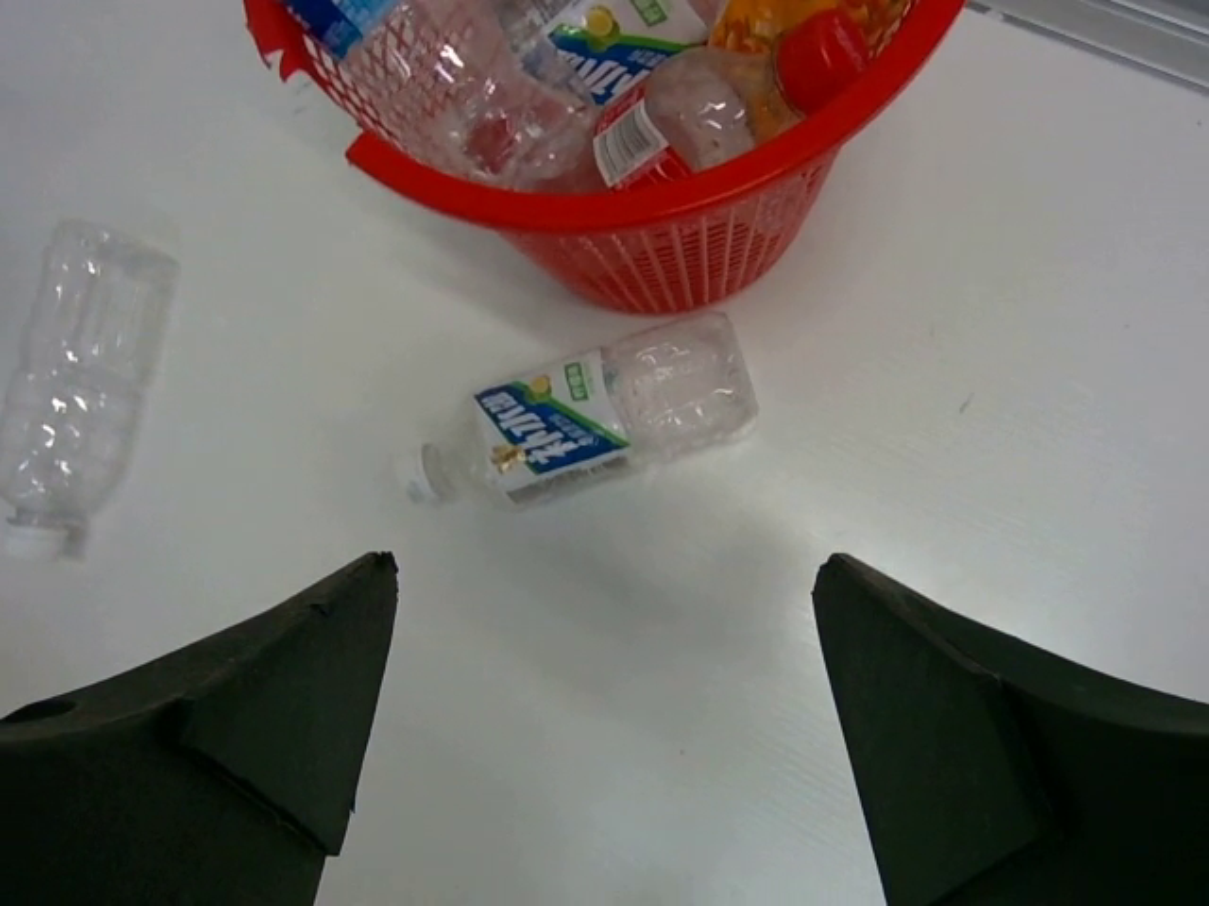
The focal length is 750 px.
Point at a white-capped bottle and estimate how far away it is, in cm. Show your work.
Location: (614, 410)
Edge pixels: (404, 480), (744, 367)
Apparent size = sqrt((744 - 404)^2 + (480 - 367)^2) = 358 px
Real size: about 19.1 cm
Distance from the camera = focal length * real size / apparent size = 750 * 19.1 / 358 = 40.0 cm
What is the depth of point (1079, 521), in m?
0.39
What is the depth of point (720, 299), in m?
0.42
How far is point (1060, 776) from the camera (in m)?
0.07
